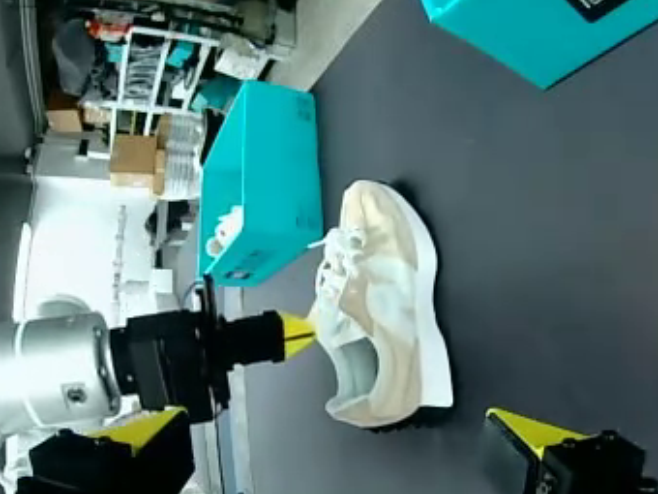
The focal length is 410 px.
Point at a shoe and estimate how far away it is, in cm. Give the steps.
Position in the image: (374, 314)
Endpoints: (313, 311), (432, 296)
Size in pixels = √((432 - 313)² + (311 - 296)²) = 120 px
Real size ≈ 12.4 cm
Depth = focal length · real size / size in pixels = 410 · 12.4 / 120 = 42.4 cm
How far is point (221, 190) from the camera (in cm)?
98.1
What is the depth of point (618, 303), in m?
0.250
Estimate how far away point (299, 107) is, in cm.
71.0
